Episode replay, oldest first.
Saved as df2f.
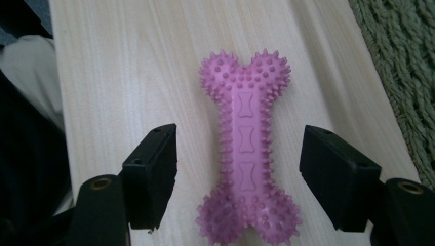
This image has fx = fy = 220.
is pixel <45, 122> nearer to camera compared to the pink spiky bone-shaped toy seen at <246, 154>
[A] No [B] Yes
[A] No
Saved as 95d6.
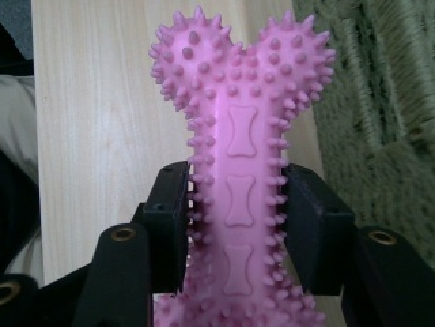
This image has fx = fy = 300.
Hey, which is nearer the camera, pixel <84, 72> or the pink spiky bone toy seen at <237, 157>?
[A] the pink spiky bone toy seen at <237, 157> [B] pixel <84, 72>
[A] the pink spiky bone toy seen at <237, 157>
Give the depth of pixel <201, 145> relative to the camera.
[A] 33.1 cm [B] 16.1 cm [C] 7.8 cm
[C] 7.8 cm
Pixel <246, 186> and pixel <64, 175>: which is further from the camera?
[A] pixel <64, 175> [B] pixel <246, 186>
[A] pixel <64, 175>
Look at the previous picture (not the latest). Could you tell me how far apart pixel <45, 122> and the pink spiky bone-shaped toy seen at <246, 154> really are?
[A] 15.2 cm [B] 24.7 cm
[B] 24.7 cm
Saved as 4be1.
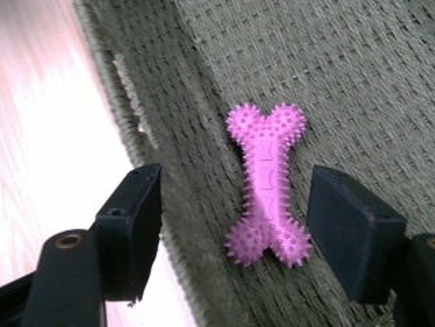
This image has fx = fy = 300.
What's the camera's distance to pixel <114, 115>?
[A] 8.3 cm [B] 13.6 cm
[B] 13.6 cm
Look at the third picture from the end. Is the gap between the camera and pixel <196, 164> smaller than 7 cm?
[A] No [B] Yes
[A] No
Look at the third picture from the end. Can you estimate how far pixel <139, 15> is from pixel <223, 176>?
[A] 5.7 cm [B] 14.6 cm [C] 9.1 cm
[B] 14.6 cm
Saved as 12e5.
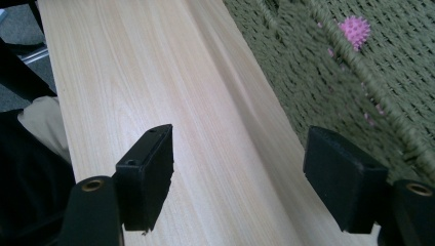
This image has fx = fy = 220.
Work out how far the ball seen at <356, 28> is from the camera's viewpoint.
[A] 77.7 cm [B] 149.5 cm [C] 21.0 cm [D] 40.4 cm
[C] 21.0 cm
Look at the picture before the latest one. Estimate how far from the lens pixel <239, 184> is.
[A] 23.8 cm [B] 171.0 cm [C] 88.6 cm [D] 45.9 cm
[A] 23.8 cm
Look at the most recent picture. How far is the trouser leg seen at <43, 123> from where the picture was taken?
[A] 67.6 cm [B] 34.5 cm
[B] 34.5 cm
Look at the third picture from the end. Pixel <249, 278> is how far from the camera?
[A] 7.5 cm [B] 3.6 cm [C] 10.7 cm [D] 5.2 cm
[A] 7.5 cm
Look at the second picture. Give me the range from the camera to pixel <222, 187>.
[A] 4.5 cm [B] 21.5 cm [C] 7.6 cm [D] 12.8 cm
[C] 7.6 cm
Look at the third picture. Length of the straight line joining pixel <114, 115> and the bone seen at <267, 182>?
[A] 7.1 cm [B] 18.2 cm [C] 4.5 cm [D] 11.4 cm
[D] 11.4 cm
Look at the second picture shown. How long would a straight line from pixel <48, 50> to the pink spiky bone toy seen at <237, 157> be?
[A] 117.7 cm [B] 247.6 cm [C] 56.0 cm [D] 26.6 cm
[D] 26.6 cm
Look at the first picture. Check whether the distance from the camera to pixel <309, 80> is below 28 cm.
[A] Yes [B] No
[A] Yes
